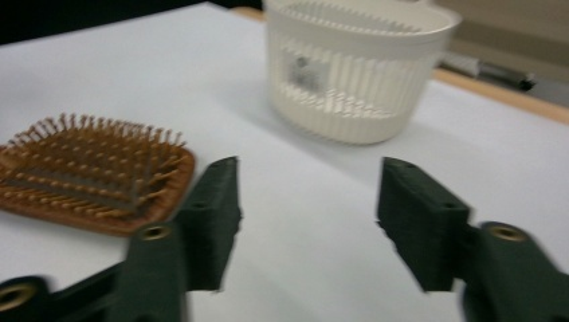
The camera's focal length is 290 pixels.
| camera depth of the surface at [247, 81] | 0.346m |
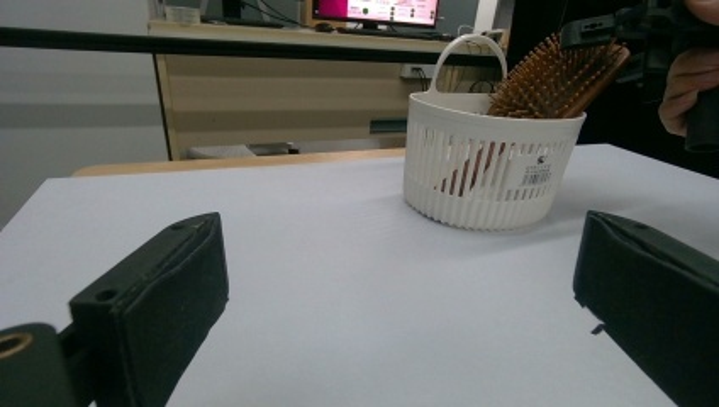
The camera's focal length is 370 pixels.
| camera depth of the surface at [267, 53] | 1.019m |
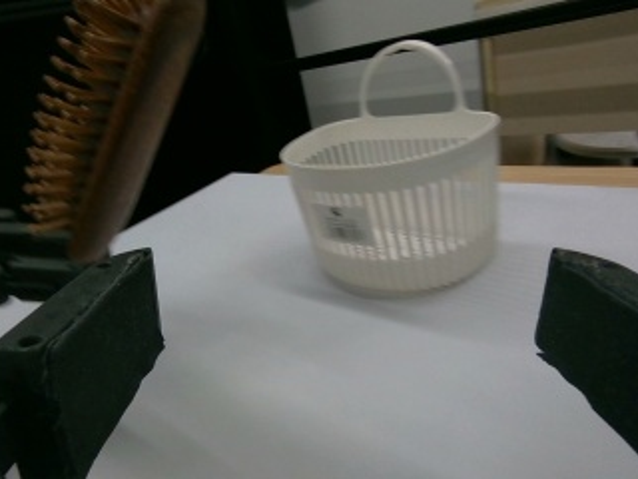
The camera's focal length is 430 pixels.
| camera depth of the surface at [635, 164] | 1.664m |
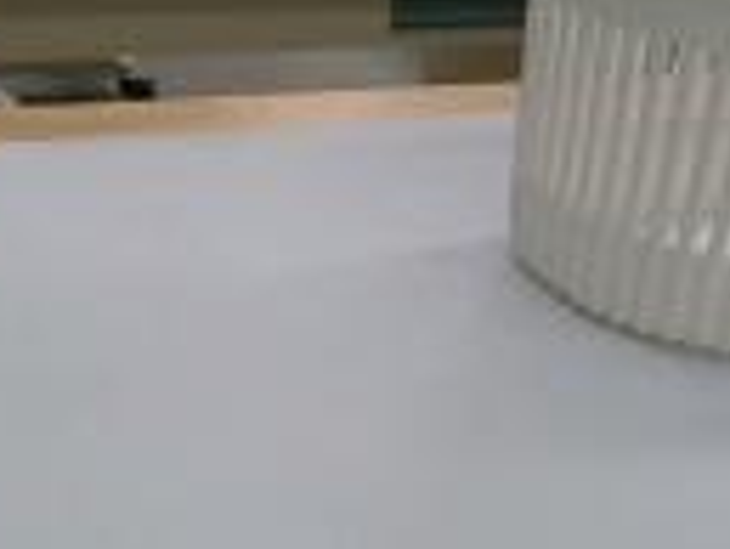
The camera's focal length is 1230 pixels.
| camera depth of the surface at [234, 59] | 1.577m |
